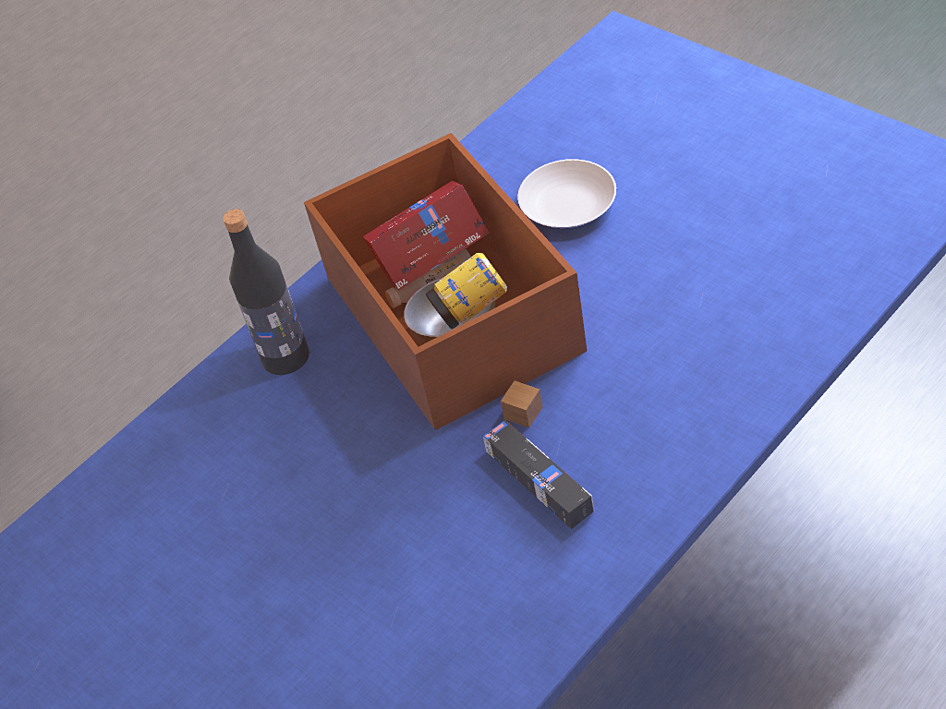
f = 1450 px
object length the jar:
0.1 m
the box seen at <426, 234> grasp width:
0.1 m
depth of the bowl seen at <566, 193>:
2.4 m
